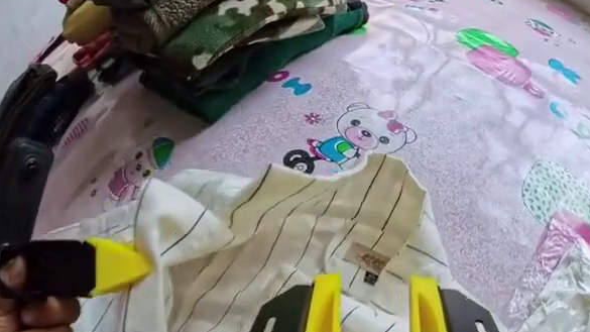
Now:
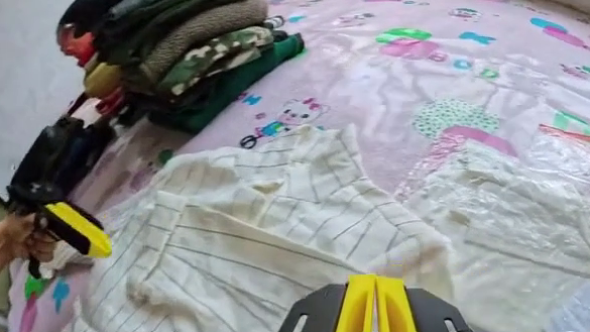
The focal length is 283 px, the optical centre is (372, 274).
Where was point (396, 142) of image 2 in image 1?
[506, 221]
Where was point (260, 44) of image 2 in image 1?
[329, 13]
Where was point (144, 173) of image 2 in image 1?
[130, 170]
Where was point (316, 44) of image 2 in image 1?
[381, 22]
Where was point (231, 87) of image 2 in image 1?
[269, 62]
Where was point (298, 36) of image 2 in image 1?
[364, 7]
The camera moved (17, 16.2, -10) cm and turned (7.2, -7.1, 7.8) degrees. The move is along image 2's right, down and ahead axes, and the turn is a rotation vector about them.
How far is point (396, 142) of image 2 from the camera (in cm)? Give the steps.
Same point in image 1: (506, 221)
Lens distortion: too large to triangulate
Depth by eye ≈ 42.8 cm
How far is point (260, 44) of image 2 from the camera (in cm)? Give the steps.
Same point in image 1: (329, 13)
Lens distortion: too large to triangulate
Depth by eye ≈ 46.7 cm
